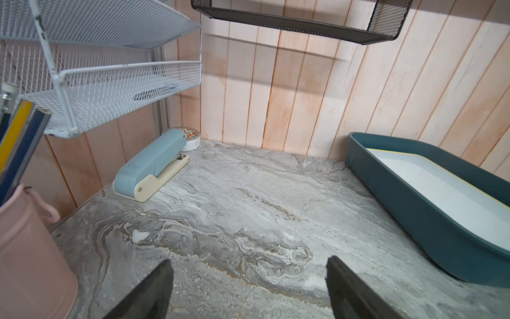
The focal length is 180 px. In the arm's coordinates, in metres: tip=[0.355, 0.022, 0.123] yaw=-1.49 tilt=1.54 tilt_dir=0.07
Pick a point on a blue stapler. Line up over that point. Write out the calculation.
Blue stapler: at (151, 165)
Spot straight below the gripper: below the image
Gap right in the image ≈ -0.150 m
Gap up in the image ≈ 0.190 m
Image right, in the arm's axes = (cos(yaw), sin(yaw)) = (cos(-1.49), sin(-1.49)) = (0.081, -0.997)
Image up, in the arm's axes = (-sin(yaw), cos(yaw)) = (0.997, 0.081)
Move = gap right * image right + gap up * image up = -0.150 * (0.081, -0.997) + 0.190 * (0.997, 0.081) = (0.177, 0.165) m
Target = tip + move = (0.355, 0.022) + (0.177, 0.165) = (0.532, 0.187) m
Length of the move = sqrt(0.177^2 + 0.165^2) = 0.242 m
Already lined up (within 0.02 m)? 0.242 >= 0.02, so no
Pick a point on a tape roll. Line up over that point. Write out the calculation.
Tape roll: at (192, 138)
Spot straight below the gripper: below the image
Gap right in the image ≈ -0.133 m
Gap up in the image ≈ 0.353 m
Image right, in the arm's axes = (cos(yaw), sin(yaw)) = (cos(-1.49), sin(-1.49)) = (0.081, -0.997)
Image up, in the arm's axes = (-sin(yaw), cos(yaw)) = (0.997, 0.081)
Move = gap right * image right + gap up * image up = -0.133 * (0.081, -0.997) + 0.353 * (0.997, 0.081) = (0.341, 0.161) m
Target = tip + move = (0.355, 0.022) + (0.341, 0.161) = (0.696, 0.183) m
Length of the move = sqrt(0.341^2 + 0.161^2) = 0.377 m
Already lined up (within 0.02 m)? 0.377 >= 0.02, so no
